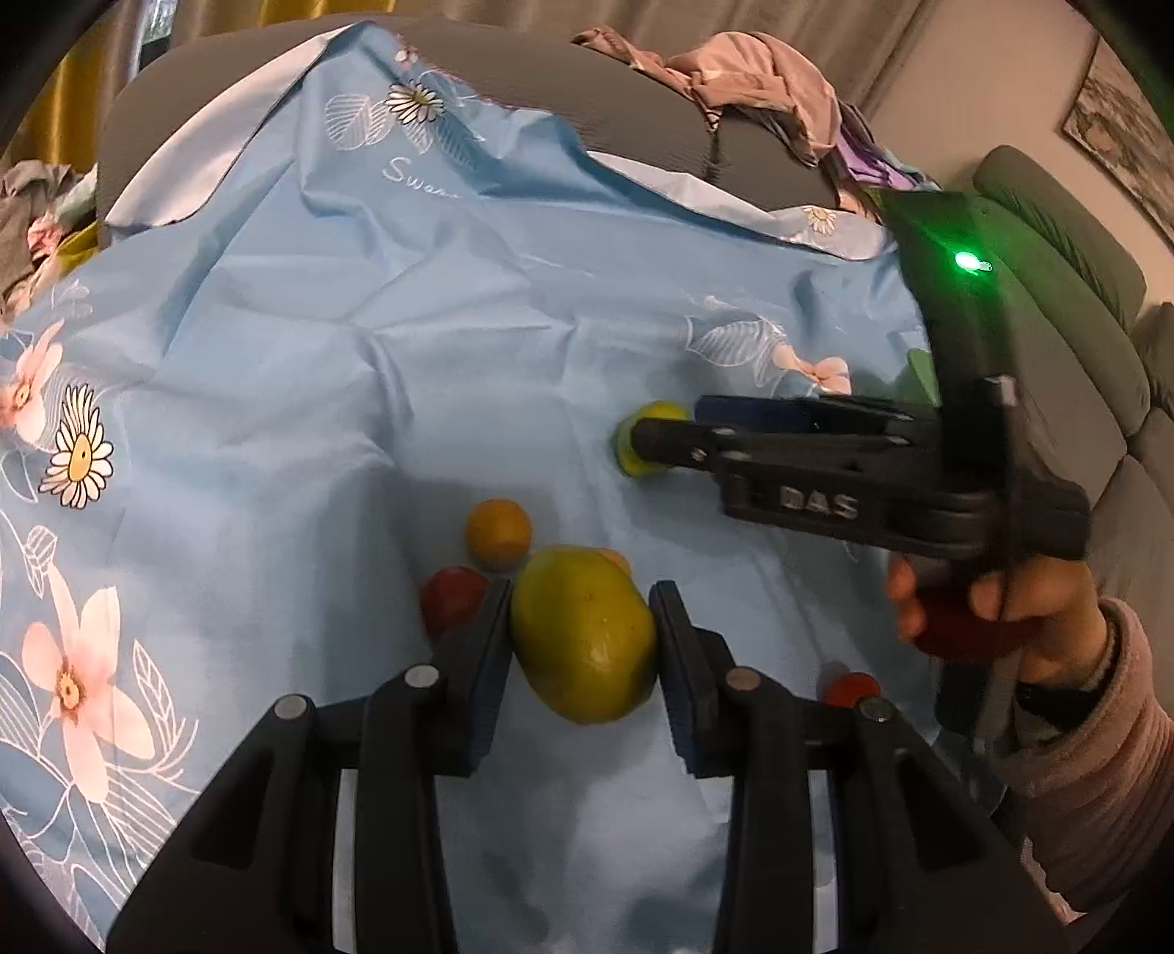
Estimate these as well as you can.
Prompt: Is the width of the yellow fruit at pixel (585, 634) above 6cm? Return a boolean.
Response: false

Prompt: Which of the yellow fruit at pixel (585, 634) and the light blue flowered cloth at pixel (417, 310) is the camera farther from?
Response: Checking the yellow fruit at pixel (585, 634) against the light blue flowered cloth at pixel (417, 310), the farther from the camera turns out to be the light blue flowered cloth.

